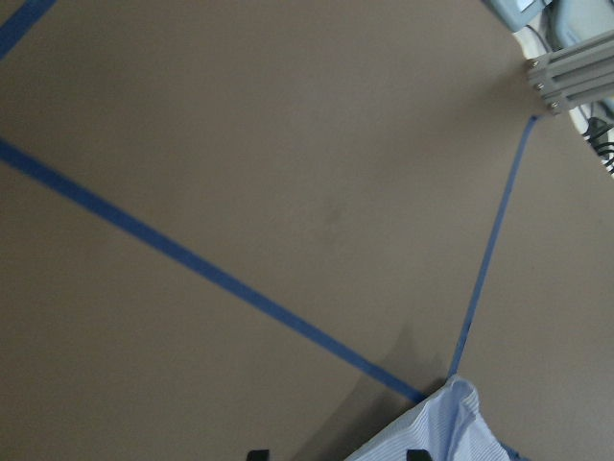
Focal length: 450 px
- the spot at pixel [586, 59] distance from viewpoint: 41.0 cm
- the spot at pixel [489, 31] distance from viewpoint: 39.5 cm
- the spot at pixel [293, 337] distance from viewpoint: 28.1 cm
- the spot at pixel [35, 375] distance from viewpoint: 20.8 cm
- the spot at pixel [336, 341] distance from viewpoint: 29.8 cm
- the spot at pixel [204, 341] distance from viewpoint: 25.1 cm
